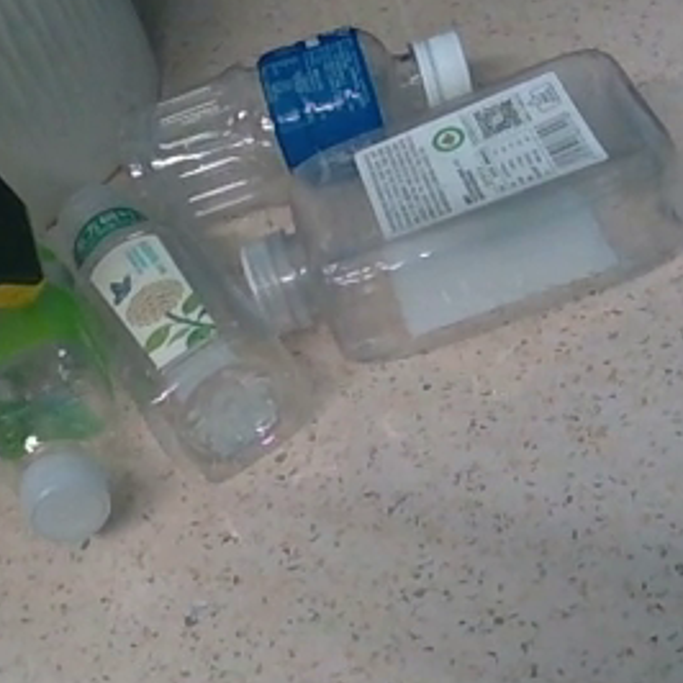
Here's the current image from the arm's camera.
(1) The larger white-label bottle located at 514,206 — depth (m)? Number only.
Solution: 0.356
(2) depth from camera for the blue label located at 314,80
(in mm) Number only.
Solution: 433
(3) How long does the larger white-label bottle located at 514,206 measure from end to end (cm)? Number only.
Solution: 16.0
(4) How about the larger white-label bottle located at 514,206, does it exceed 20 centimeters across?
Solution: nope
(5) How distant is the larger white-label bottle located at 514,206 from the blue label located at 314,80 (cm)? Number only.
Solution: 12.8
